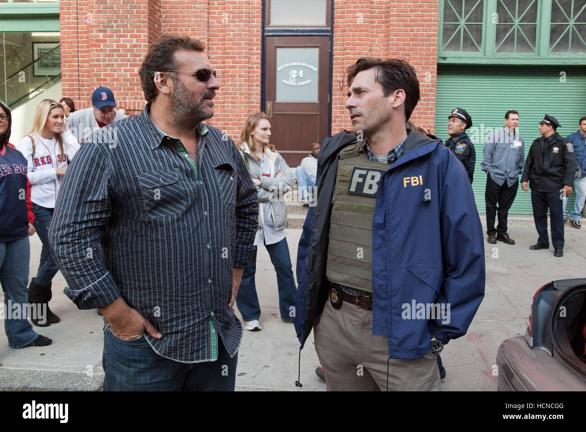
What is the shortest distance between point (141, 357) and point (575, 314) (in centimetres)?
248

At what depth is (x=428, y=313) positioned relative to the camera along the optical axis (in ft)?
7.70

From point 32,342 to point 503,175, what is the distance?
305 inches

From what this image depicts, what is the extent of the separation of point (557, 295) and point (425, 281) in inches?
50.4

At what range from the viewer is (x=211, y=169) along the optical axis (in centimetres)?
232

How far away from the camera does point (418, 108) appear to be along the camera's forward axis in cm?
992

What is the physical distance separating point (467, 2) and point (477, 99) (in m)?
1.91

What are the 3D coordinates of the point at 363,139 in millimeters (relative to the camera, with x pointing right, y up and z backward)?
(380, 408, -2668)

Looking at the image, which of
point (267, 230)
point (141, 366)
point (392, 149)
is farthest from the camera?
point (267, 230)

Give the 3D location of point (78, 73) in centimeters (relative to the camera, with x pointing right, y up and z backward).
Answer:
(-444, 294, -1032)

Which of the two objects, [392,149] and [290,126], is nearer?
[392,149]

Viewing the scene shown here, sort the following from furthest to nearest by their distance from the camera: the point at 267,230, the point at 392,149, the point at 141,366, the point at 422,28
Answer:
the point at 422,28 > the point at 267,230 > the point at 392,149 > the point at 141,366

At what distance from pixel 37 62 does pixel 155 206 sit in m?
10.9

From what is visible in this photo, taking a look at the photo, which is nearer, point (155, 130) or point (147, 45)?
point (155, 130)

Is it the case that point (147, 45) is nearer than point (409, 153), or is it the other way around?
point (409, 153)

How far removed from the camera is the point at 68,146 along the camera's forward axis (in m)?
5.48

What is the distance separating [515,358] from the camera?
9.89ft

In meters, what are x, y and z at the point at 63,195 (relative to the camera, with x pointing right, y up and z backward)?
(-0.92, 0.08, -2.00)

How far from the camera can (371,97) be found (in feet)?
8.34

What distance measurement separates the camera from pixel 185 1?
33.5ft

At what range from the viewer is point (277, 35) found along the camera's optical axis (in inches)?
400

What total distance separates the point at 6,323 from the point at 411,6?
865cm

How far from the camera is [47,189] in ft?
16.9
